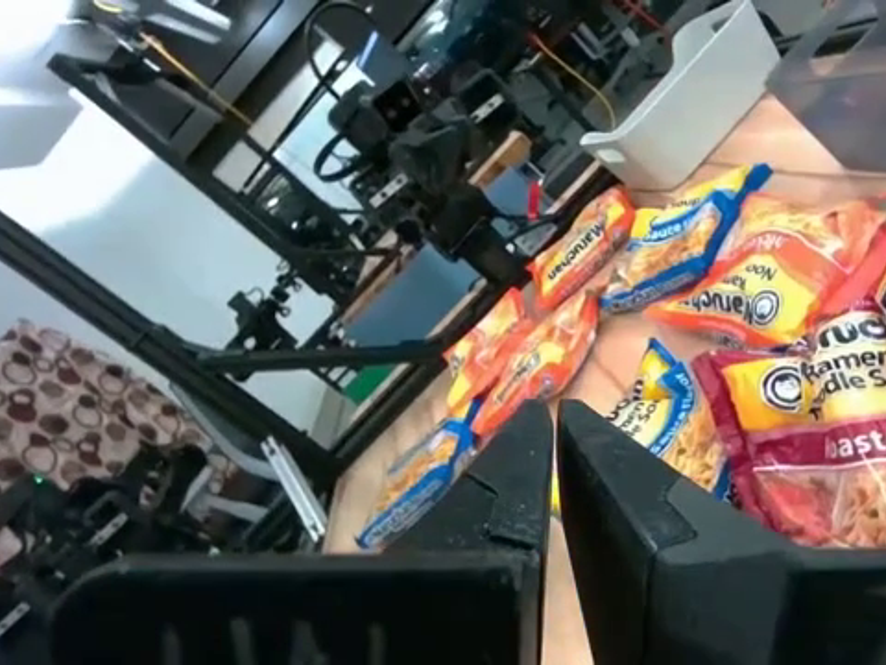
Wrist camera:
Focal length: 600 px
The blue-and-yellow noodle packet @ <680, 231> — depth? 462 millimeters
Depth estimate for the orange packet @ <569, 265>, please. 615 millimeters
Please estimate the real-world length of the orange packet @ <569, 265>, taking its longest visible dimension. 132 millimeters
